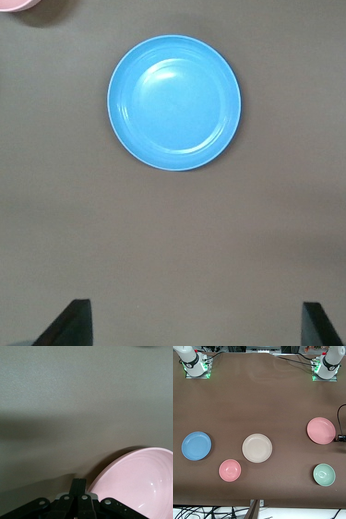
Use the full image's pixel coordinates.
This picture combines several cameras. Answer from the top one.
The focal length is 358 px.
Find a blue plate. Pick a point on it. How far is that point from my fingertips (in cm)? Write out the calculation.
Where the fingertips would meet: pixel (200, 310), depth ≈ 16.4 cm
Blue plate: pixel (173, 102), depth ≈ 55.0 cm
Ahead = object depth - fingertip depth = 55.0 - 16.4 = 38.6 cm
Right of the fingertips ≈ -6.7 cm
Down from the fingertips ≈ -17.9 cm
Distance = √(ahead² + right² + down²) = √(38.6² + (-6.7)² + (-17.9)²) = 43.1 cm
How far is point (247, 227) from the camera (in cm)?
59.9
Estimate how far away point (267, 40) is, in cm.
53.6
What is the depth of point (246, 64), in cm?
54.3
